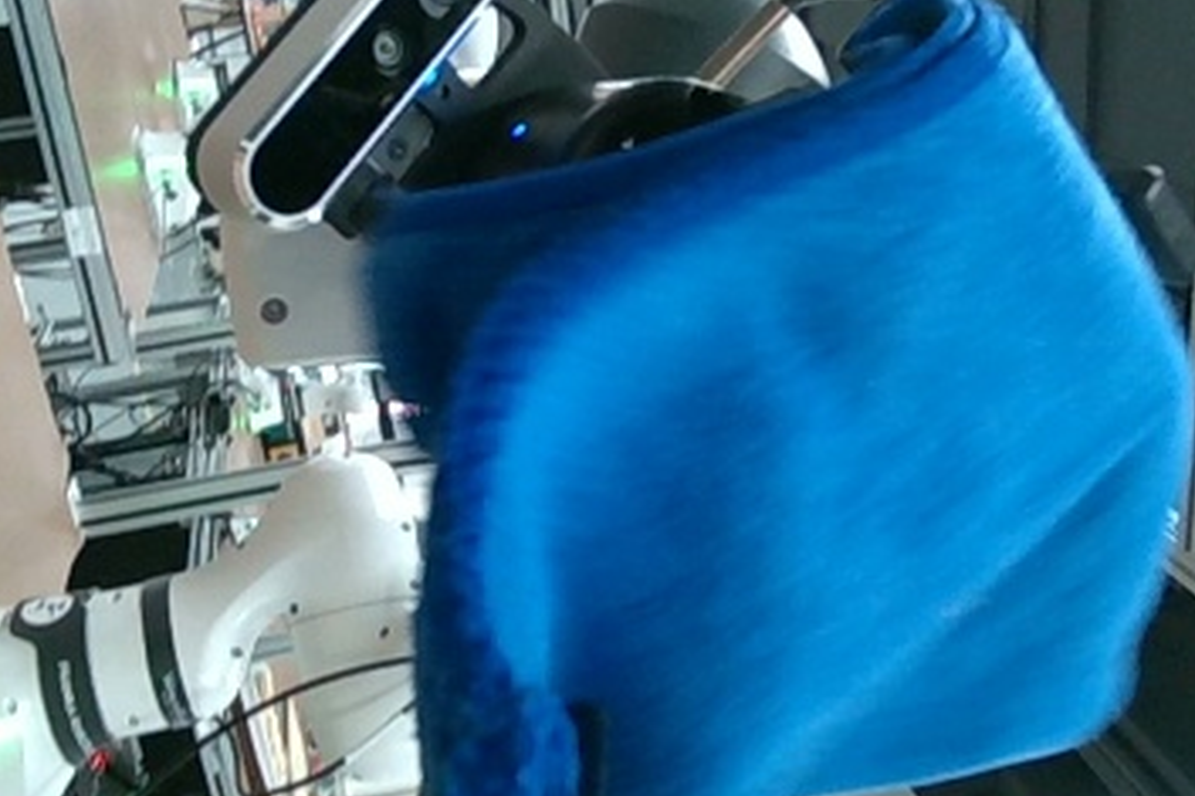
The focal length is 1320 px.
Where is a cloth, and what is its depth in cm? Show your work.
Location: (800, 387)
Opposite edges: (490, 185), (834, 793)
Apparent span = sqrt((834 - 490)^2 + (793 - 185)^2) = 699 px
Physical span: about 8.9 cm
Depth = focal length * physical span / apparent span = 1320 * 8.9 / 699 = 16.8 cm
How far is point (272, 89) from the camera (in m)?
0.264
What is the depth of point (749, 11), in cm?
38.8
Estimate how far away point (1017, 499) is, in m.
0.172
